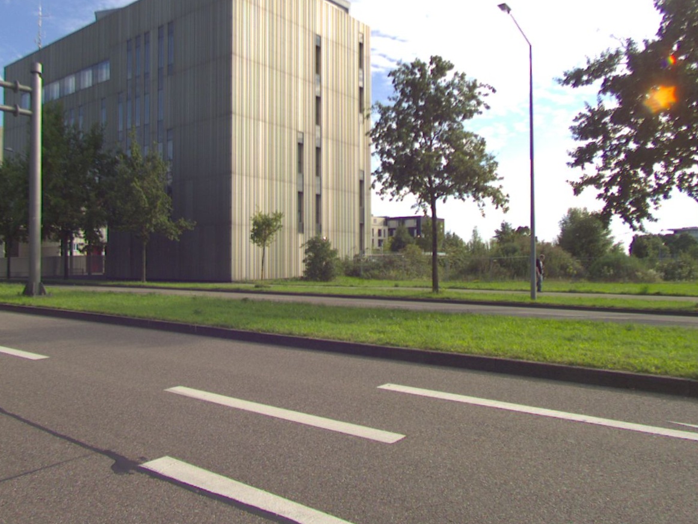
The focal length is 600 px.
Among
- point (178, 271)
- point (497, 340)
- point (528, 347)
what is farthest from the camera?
point (178, 271)

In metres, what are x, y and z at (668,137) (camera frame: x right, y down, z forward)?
(11.44, -4.38, 22.53)

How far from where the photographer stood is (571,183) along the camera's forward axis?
2315cm

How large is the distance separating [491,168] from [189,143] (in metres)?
28.4

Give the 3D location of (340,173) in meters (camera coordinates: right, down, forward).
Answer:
(-0.77, -7.60, 53.21)

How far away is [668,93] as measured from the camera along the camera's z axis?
18762 mm

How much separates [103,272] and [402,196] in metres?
34.8

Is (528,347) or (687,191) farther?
(687,191)

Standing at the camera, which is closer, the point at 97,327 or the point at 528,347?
the point at 528,347

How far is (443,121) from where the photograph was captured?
23.6 m

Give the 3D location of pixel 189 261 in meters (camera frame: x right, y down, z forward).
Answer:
(-12.22, -0.03, 45.15)

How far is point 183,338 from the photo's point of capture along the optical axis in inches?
414

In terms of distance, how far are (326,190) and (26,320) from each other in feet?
128

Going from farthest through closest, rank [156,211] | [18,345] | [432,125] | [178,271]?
[178,271], [156,211], [432,125], [18,345]

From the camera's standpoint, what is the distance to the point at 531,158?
2308 cm

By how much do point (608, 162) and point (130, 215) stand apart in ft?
91.1

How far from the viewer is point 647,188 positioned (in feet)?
73.2

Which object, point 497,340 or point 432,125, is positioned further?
point 432,125

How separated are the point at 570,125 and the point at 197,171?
98.1 feet

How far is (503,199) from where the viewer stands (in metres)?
23.9

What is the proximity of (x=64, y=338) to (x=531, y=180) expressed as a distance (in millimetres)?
17840

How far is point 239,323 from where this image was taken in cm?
1066

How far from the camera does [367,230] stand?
56.5 m
